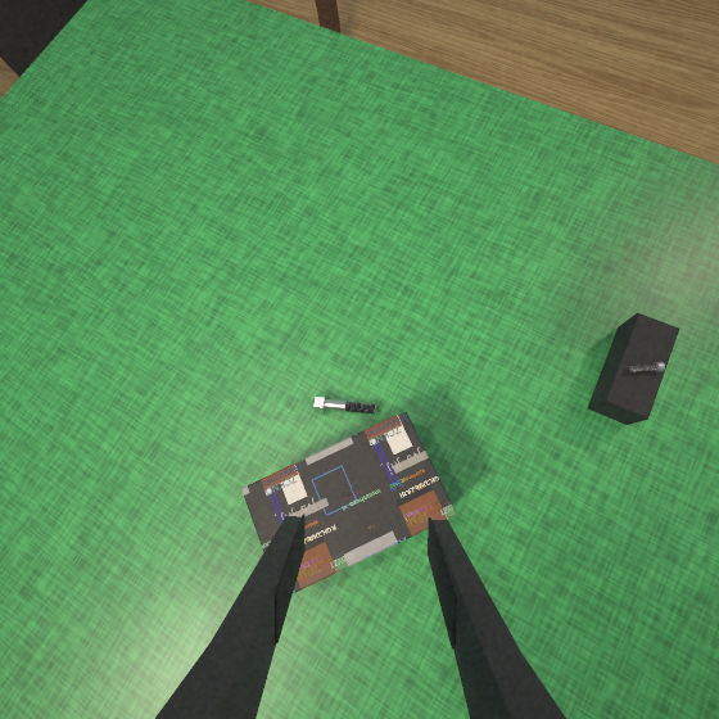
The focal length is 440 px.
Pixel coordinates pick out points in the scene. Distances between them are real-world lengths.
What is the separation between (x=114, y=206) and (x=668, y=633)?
1.711ft

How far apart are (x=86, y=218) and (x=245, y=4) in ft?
0.891

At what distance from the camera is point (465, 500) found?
11.73 inches

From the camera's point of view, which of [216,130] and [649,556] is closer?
[649,556]

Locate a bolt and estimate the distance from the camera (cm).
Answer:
(344,406), 31.4 cm

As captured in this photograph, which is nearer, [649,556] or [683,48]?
[649,556]

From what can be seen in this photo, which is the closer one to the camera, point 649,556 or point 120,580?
point 649,556

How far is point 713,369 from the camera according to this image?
0.305 m

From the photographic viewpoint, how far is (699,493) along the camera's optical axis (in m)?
0.285

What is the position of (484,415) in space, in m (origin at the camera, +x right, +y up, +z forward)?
(0.089, -0.040, 0.312)

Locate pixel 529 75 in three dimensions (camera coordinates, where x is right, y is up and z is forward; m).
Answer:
(0.526, 0.879, 1.363)

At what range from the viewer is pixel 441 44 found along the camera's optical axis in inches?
56.34

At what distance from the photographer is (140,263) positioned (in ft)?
1.230

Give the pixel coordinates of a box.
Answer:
(352, 498)

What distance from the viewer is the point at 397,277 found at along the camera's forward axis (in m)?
0.347

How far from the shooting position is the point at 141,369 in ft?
1.143

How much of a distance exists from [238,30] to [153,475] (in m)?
0.428

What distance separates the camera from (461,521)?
294mm

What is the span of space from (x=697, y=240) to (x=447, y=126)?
8.51 inches
